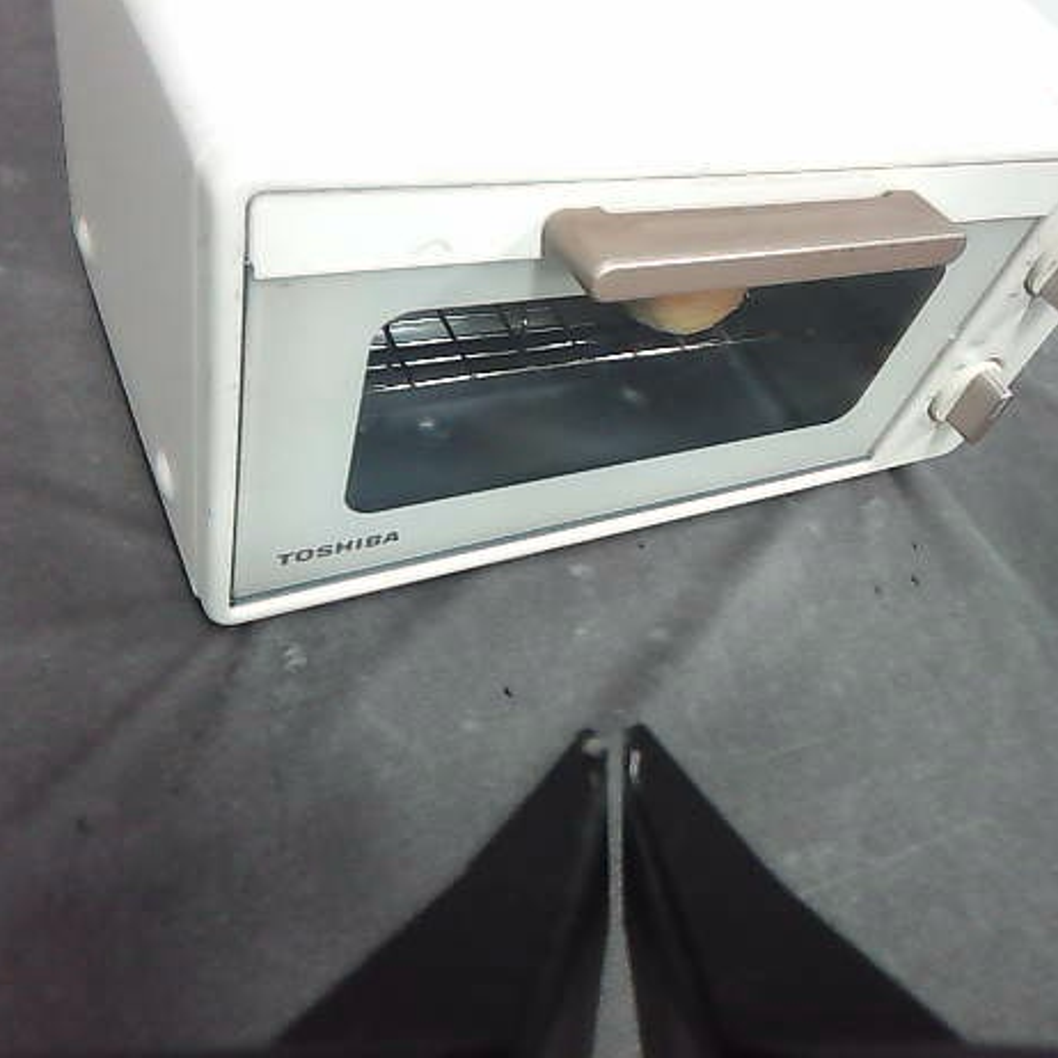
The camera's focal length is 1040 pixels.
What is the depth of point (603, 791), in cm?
10.0
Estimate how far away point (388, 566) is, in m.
0.370
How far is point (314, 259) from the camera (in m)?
0.245
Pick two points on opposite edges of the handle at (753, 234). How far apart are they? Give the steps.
Actual size: about 2.3 cm
Endpoints: (752, 207), (756, 284)
Apparent size = sqrt((756 - 752)^2 + (284 - 207)^2) = 77 px
